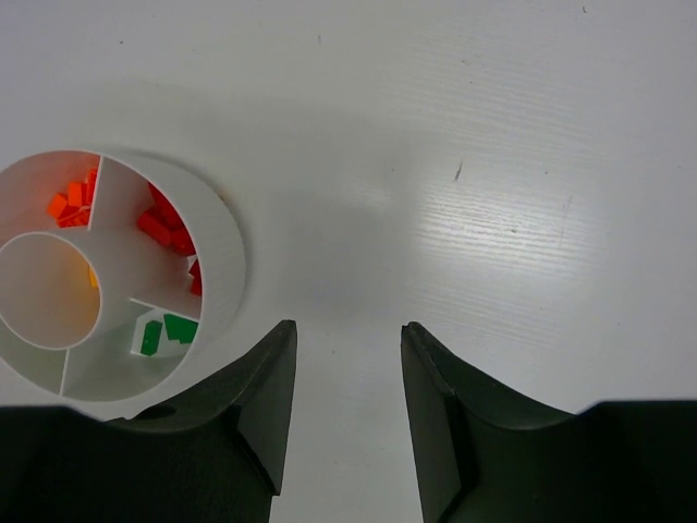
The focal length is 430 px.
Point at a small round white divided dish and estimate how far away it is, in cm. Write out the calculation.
Pixel: (71, 331)
Edges: (123, 154), (123, 399)
Size in the image = 399 - 154 = 245 px
Physical size ≈ 14.3 cm
Distance = focal length · physical size / size in the image = 430 · 14.3 / 245 = 25.1 cm
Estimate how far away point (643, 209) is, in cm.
29.2
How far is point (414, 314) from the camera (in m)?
0.319
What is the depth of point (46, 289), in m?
0.249
